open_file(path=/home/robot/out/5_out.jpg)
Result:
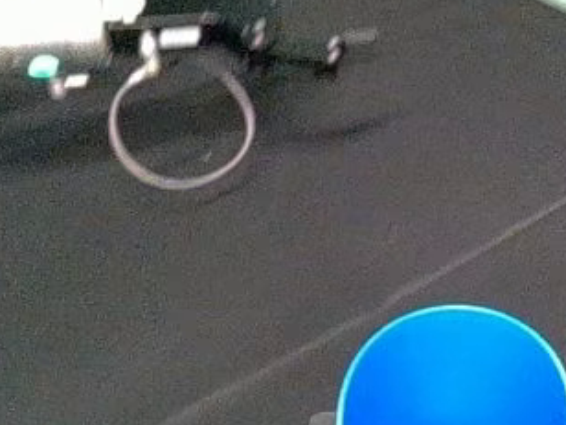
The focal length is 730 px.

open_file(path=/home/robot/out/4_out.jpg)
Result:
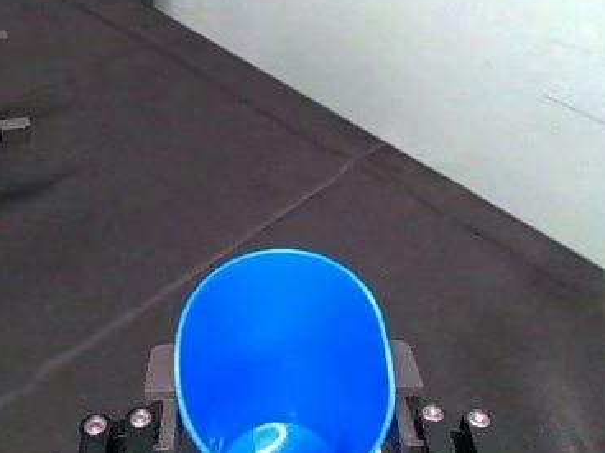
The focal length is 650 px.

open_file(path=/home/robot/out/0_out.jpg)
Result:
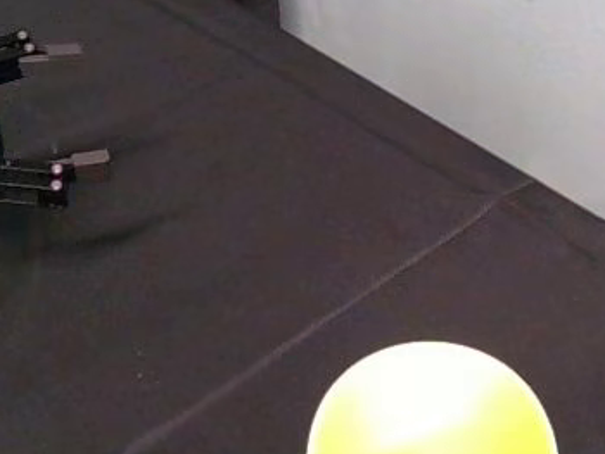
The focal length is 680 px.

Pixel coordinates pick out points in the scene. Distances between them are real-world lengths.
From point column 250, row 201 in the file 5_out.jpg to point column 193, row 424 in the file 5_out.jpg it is 160 mm.
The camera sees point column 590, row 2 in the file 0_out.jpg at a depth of 693 mm.
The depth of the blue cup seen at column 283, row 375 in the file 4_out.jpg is 208 mm.
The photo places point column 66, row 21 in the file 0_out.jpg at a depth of 707 mm.
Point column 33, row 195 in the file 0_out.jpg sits 374 mm from the camera.
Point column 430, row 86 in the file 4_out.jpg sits 839 mm from the camera.
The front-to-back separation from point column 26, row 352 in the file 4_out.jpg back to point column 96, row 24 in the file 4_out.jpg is 295 mm.
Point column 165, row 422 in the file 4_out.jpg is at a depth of 160 mm.
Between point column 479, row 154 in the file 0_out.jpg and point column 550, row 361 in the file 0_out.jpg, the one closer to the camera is point column 550, row 361 in the file 0_out.jpg.
